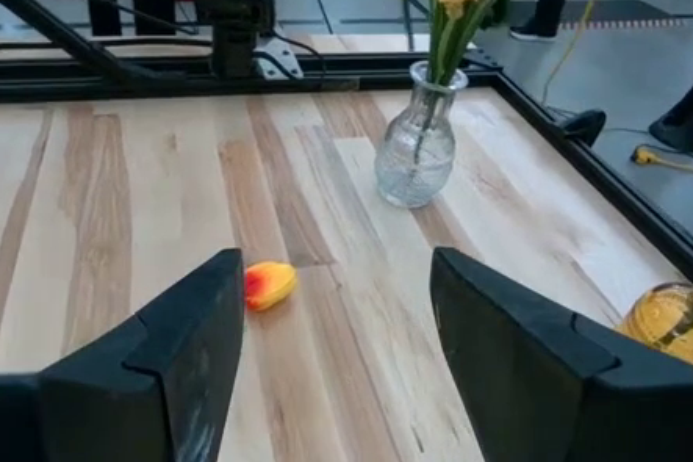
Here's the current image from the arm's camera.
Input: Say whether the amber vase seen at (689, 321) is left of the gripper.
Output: no
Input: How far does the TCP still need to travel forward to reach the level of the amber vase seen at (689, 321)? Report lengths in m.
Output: about 0.152 m
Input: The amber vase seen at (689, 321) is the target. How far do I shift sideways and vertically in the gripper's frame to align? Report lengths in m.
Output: right by 0.220 m; down by 0.122 m
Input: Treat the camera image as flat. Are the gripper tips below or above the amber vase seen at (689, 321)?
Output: above
